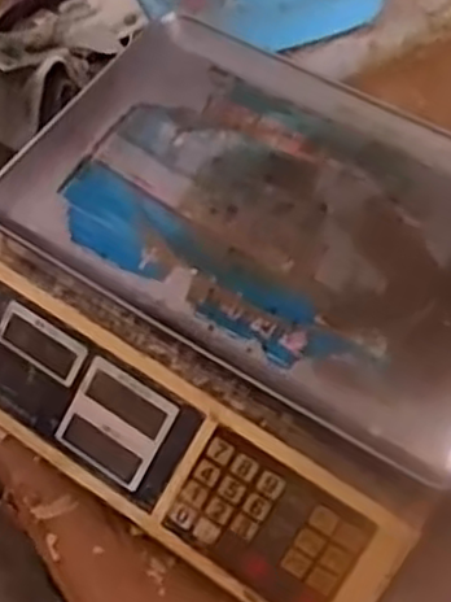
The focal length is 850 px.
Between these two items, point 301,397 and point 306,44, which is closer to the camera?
point 301,397

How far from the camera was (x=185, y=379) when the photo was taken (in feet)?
1.704

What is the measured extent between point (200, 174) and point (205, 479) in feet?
0.666

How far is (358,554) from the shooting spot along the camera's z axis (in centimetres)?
48.9

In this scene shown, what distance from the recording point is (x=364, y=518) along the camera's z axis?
1.600 ft

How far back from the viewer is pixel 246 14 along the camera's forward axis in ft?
2.544

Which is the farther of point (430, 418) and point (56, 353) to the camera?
point (56, 353)

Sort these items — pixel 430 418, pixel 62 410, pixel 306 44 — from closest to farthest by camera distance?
pixel 430 418, pixel 62 410, pixel 306 44

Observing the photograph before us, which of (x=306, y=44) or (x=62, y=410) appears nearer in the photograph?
(x=62, y=410)

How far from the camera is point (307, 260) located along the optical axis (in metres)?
0.550

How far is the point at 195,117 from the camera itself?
0.603 metres

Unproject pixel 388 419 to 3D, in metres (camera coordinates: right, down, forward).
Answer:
(0.089, 0.067, 0.492)

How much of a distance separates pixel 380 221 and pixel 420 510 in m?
0.188

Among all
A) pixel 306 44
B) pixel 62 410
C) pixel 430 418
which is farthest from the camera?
pixel 306 44

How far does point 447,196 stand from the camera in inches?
22.95

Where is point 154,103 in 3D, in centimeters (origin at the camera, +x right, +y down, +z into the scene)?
(-5.1, -13.8, 60.6)

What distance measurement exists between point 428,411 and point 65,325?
22.4cm

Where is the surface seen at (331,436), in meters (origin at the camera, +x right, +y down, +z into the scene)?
(0.059, 0.079, 0.501)

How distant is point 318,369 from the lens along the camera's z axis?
20.00 inches

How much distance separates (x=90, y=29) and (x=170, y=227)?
0.321 m

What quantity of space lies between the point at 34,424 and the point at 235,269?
0.166 metres

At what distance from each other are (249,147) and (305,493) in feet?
0.783

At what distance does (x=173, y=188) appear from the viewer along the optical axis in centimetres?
57.1
